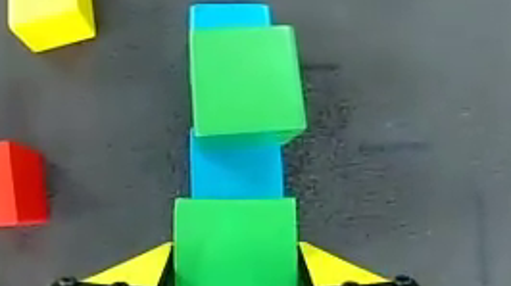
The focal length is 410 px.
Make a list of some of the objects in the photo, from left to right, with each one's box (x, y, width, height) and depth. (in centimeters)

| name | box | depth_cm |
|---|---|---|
| blue block | [188, 2, 83, 27] | 14.3 |
| blue block | [188, 132, 96, 68] | 13.1 |

